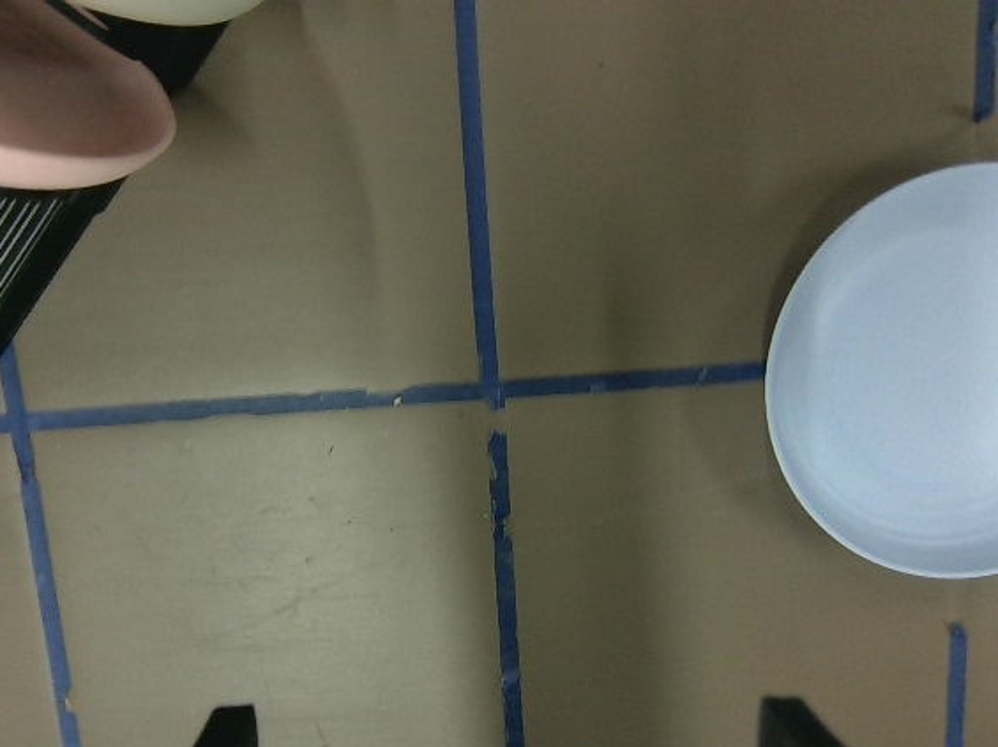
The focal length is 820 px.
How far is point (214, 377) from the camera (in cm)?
41.1
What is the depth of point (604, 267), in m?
0.403
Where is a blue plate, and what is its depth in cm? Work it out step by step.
Position in the image: (899, 362)
Endpoints: (881, 195), (881, 565)
Span in the image = 565 - 195 = 370 px
True span: about 18.0 cm
Distance from the camera = focal length * true span / span in the image = 820 * 18.0 / 370 = 39.9 cm
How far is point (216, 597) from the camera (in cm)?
43.1
